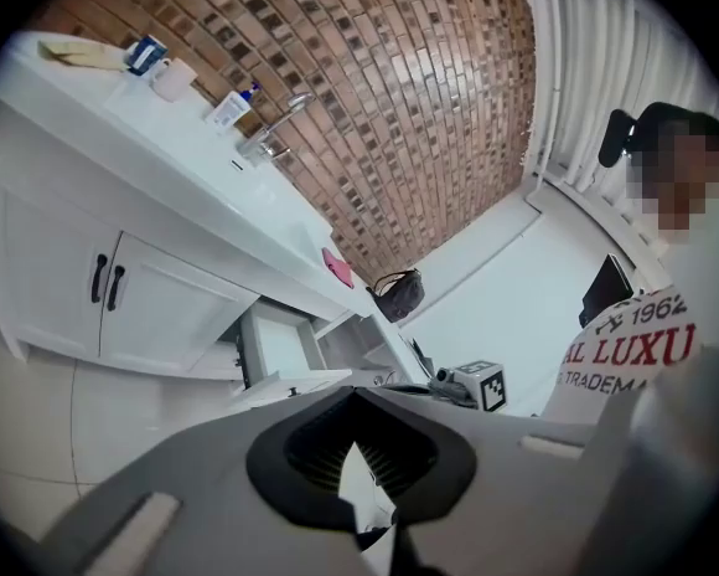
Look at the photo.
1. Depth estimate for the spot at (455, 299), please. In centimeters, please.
138.9 centimeters.
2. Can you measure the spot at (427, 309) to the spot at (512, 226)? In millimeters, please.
1097 millimeters.
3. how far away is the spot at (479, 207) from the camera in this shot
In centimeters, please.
143.0 centimeters.
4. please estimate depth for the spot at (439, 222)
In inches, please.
52.5 inches.
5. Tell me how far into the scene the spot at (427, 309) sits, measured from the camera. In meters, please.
1.448 meters.
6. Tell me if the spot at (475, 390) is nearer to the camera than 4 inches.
Nope.
